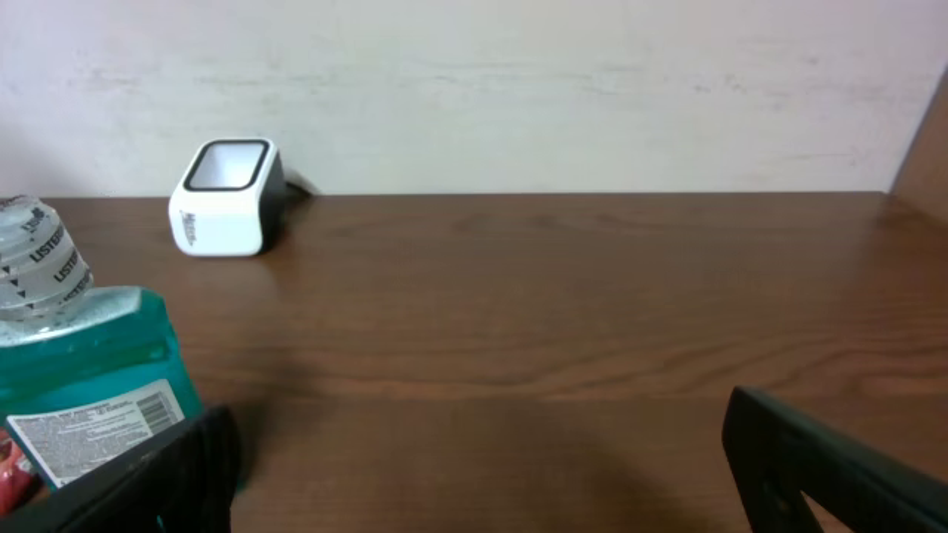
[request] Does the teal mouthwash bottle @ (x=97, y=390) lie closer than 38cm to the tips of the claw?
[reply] Yep.
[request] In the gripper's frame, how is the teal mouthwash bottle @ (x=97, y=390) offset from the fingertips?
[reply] 14.7cm to the left, 5.2cm down, 7.7cm forward.
